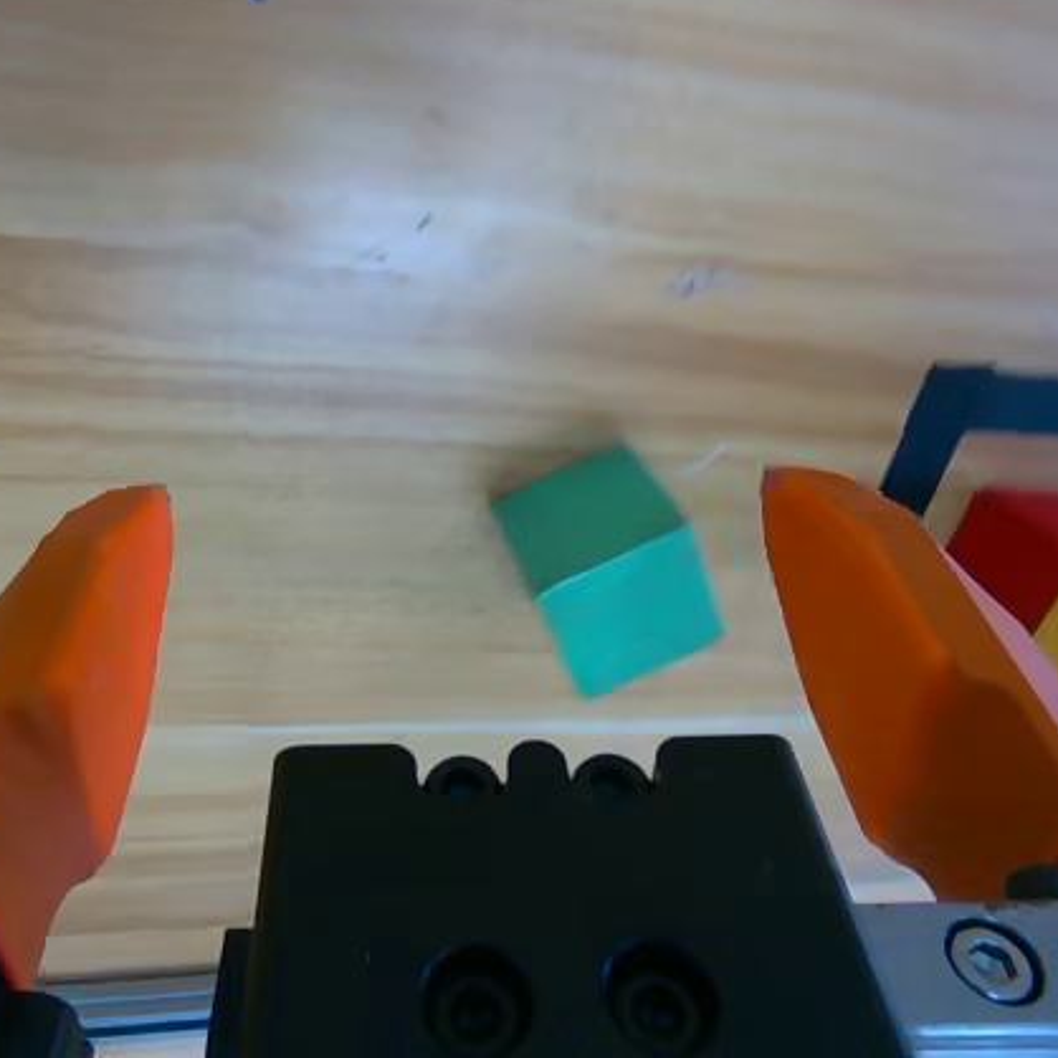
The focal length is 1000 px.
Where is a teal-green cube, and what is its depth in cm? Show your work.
Pixel: (603, 545)
Edges: (568, 468), (663, 667)
Size in pixels = sqrt((663 - 568)^2 + (667 - 468)^2) = 221 px
Real size: about 5.5 cm
Distance from the camera = focal length * real size / size in pixels = 1000 * 5.5 / 221 = 24.9 cm
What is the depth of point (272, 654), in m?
0.276
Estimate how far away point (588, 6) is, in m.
0.205
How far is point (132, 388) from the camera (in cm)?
22.9
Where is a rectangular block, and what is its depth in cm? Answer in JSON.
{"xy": [1021, 540], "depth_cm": 28.1}
